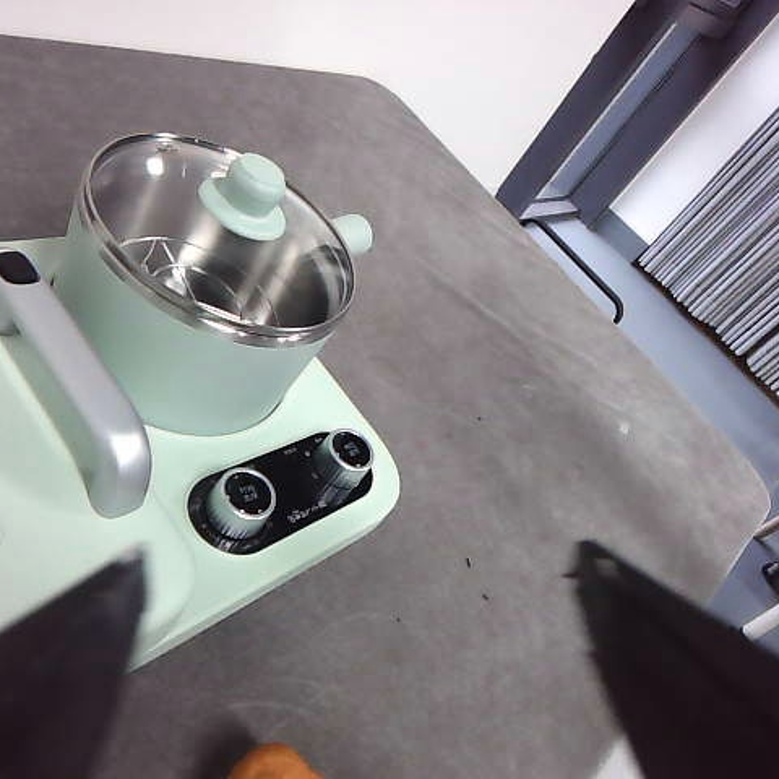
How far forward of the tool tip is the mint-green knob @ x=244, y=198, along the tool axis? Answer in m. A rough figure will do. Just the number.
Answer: 0.29
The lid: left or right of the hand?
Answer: left
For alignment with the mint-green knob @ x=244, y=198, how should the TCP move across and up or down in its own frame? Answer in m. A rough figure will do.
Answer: 0.06 left, 0.03 up
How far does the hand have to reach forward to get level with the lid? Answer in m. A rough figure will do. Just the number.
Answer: 0.31
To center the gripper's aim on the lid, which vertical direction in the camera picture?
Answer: up
